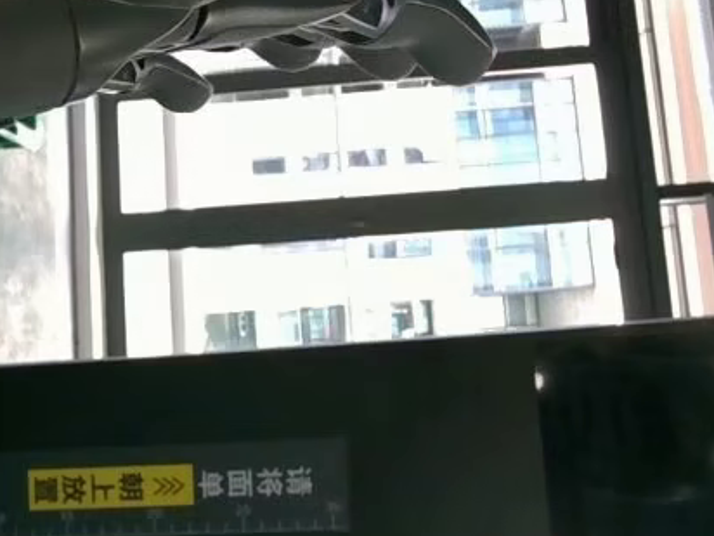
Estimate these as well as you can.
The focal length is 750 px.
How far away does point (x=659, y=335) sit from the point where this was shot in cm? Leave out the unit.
47.0

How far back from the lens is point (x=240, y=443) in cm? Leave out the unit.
45.8

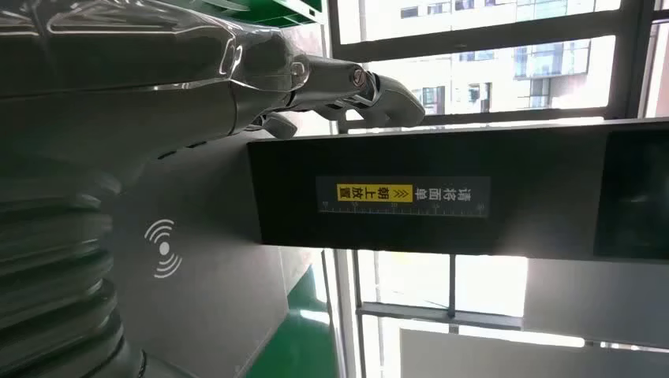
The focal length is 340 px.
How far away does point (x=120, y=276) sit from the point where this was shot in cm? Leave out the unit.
29.9

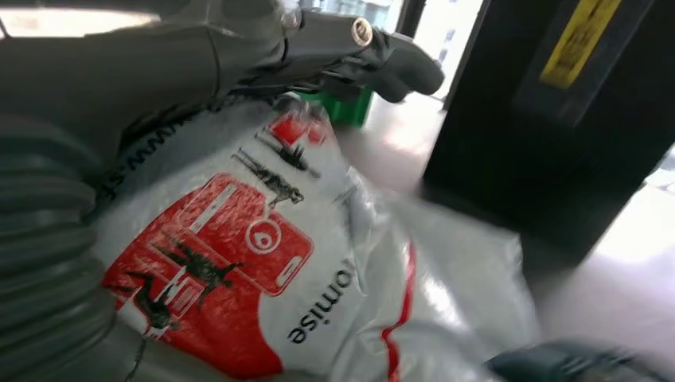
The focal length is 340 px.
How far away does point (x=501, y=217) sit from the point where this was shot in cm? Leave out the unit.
33.0

